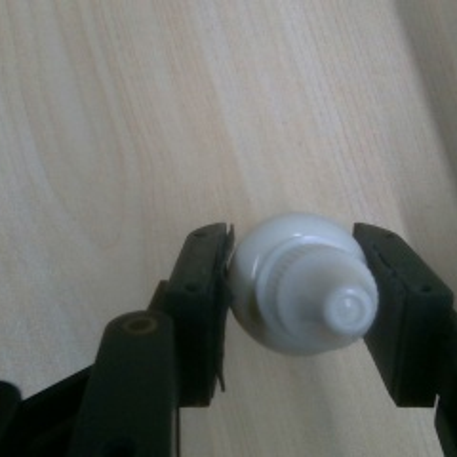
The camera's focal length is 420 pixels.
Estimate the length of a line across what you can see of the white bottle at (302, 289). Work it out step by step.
Actual size ≈ 2.9 cm
Edge pixels: (302, 214), (302, 353)
Apparent size = 353 - 214 = 139 px
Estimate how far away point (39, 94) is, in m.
0.133
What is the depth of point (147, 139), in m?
0.135
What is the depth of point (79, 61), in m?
0.133
